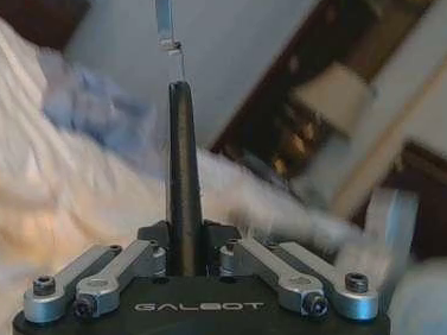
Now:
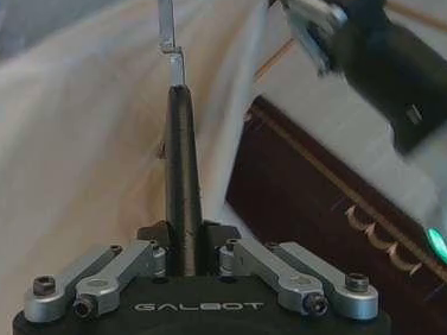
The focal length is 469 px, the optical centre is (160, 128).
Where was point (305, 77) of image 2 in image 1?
out of view
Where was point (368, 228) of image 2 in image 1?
out of view
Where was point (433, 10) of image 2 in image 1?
out of view
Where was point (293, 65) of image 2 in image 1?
[441, 102]
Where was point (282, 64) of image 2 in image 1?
[428, 102]
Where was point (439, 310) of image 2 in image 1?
out of view
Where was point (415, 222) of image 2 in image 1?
out of view
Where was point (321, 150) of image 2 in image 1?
out of view
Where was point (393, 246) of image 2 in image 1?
out of view
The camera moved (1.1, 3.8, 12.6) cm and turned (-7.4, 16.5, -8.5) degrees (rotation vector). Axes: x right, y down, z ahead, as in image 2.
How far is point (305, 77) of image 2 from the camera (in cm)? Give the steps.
In image 1: out of view, so can't triangulate
Depth by eye: about 245.9 cm
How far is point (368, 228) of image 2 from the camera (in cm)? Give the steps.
In image 1: out of view, so can't triangulate
Depth by eye: about 182.1 cm
